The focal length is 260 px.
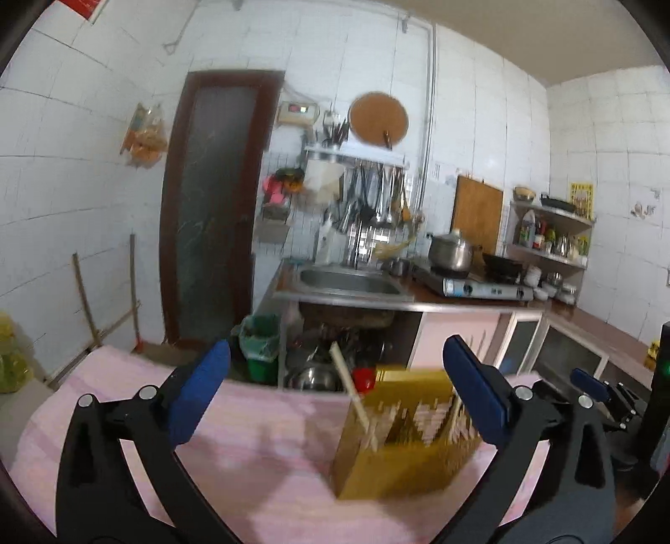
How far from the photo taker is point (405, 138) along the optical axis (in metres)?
1.410

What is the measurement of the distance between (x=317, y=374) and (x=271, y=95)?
5.186ft

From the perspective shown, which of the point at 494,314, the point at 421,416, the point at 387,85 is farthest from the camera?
the point at 387,85

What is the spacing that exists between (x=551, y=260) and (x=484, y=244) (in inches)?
27.41

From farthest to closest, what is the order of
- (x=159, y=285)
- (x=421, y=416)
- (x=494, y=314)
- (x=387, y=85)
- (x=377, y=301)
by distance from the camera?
(x=159, y=285), (x=387, y=85), (x=494, y=314), (x=377, y=301), (x=421, y=416)

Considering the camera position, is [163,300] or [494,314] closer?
[494,314]

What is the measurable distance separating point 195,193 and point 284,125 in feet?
2.184

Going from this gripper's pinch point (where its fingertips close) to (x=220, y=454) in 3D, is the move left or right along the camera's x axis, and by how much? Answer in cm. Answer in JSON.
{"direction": "left", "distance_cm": 15.4}

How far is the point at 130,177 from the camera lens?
1182 mm

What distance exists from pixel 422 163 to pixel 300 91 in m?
0.872

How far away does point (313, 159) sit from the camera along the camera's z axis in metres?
1.253

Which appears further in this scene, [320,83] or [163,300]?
[163,300]

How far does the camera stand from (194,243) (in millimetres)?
1427

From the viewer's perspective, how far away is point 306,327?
139.2 cm

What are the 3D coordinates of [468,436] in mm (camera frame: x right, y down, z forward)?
(143, 183, 206)

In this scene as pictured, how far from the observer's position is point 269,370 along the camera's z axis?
123.1 cm

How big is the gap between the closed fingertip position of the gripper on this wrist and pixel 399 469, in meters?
0.201

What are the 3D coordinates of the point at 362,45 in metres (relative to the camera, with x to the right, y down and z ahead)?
(0.182, -1.441, 1.223)

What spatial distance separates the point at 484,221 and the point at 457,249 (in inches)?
25.48

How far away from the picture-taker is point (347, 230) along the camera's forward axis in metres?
1.426

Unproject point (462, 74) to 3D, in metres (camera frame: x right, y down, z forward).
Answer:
(0.939, -1.409, 1.332)

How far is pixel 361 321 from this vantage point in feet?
3.594

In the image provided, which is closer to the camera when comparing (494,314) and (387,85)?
(494,314)

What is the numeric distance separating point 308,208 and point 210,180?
2.047ft

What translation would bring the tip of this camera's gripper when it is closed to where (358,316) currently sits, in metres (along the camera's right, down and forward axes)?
(0.101, 0.181, 0.958)

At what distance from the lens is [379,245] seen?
1.489 meters

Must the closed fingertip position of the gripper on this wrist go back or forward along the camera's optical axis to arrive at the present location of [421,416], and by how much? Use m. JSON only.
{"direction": "forward", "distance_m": 0.146}
